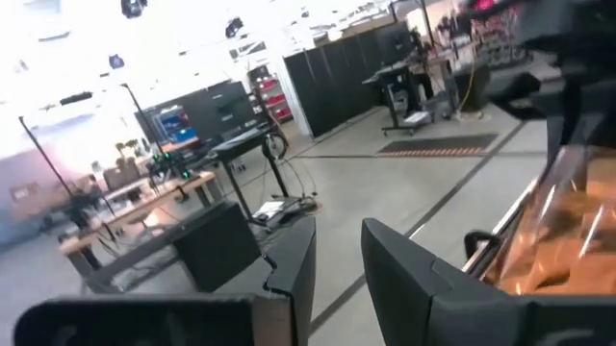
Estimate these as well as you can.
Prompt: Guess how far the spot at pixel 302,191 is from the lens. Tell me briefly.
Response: Somewhere near 3.77 metres.

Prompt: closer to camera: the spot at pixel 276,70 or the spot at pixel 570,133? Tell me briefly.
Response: The spot at pixel 570,133, it seems.

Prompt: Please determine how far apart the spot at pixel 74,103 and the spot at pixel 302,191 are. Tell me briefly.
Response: Looks like 2.76 metres.

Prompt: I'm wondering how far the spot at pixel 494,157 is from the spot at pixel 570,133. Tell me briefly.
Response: 3.13 metres

